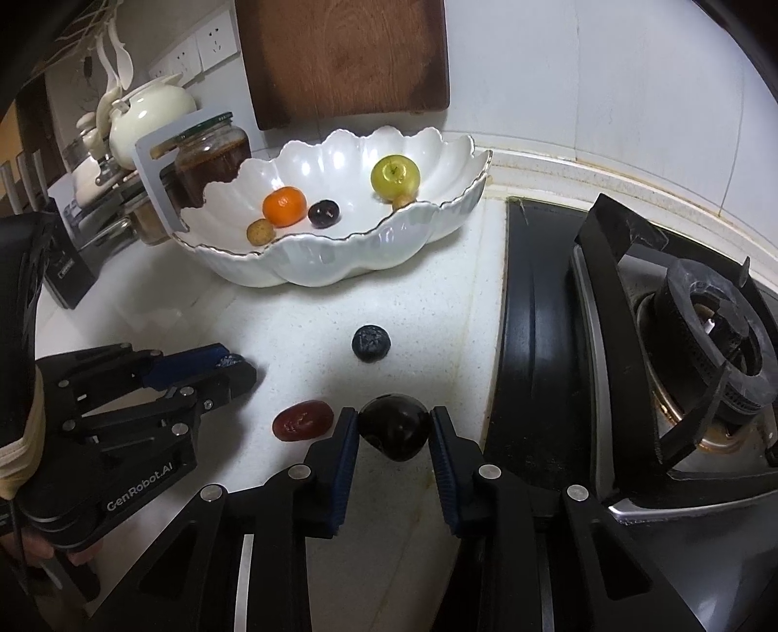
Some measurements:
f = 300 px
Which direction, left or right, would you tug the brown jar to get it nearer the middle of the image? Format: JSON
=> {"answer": "right"}
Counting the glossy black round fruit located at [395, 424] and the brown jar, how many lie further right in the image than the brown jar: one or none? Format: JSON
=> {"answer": "one"}
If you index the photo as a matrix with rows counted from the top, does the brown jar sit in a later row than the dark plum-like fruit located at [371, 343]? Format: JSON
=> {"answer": "no"}
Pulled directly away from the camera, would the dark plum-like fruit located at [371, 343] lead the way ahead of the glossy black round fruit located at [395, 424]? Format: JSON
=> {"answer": "yes"}
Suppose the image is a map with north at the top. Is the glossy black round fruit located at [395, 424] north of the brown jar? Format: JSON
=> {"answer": "no"}
